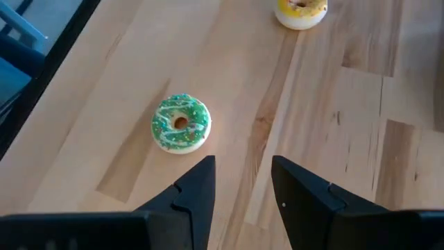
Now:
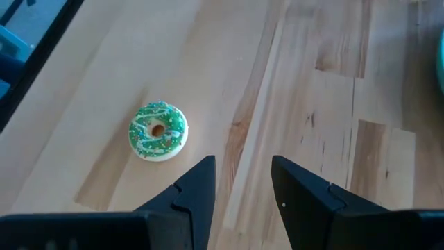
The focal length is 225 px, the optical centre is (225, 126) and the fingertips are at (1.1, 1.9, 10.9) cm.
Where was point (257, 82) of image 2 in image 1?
[281, 77]
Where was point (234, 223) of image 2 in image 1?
[256, 218]
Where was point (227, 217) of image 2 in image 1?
[249, 211]
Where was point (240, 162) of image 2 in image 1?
[263, 157]
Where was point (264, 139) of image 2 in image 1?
[288, 136]
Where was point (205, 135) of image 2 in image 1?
[228, 130]
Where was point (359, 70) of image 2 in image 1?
[388, 68]
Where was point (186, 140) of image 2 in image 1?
[209, 134]
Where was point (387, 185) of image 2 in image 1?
[415, 187]
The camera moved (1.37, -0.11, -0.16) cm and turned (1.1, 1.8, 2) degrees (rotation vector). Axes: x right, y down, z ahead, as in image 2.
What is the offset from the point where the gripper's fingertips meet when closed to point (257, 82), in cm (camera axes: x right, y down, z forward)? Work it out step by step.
In image 1: (281, 77)
Lens distortion: small
Without the rotation = (281, 77) rotated by (-1.1, -1.8, -2) degrees = (272, 80)
Shift in x = 272 - 257 = 15 px
Pixels from centre = 272 - 225 = 47 px
Depth = (focal length × move right - pixels from centre × move ahead) / shift = (225 × 1.37 - 47 × (-0.16)) / 15 = (308.25 - (-7.52)) / 15 = 315.77 / 15 = 21.1 cm
Right of the camera = (x - centre x) × depth / focal length = (257 - 225) × 21.1 / 225 = 3.0 cm
Down from the camera = (y - centre y) × depth / focal length = (82 - 126) × 21.1 / 225 = -4.1 cm
From the fingertips = (right, down, depth) - fingertips = (3.0, -4.1, 21.1) - (1.1, 1.9, 10.9) = (1.9, -6.0, 10.2) cm
Is that point where the fingertips would close? no
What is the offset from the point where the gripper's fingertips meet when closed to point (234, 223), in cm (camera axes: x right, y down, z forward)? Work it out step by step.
In image 1: (256, 218)
Lens distortion: small
Without the rotation = (256, 218) rotated by (-1.1, -1.8, -2) degrees = (252, 222)
Shift in x = 252 - 234 = 18 px
Pixels from centre = 252 - 225 = 27 px
Depth = (focal length × move right - pixels from centre × move ahead) / shift = (225 × 1.37 - 27 × (-0.16)) / 18 = (308.25 - (-4.32)) / 18 = 312.57 / 18 = 17.4 cm
Right of the camera = (x - centre x) × depth / focal length = (234 - 225) × 17.4 / 225 = 0.7 cm
Down from the camera = (y - centre y) × depth / focal length = (223 - 126) × 17.4 / 225 = 7.5 cm
From the fingertips = (right, down, depth) - fingertips = (0.7, 7.5, 17.4) - (1.1, 1.9, 10.9) = (-0.4, 5.6, 6.5) cm
Is that point where the fingertips would close? no
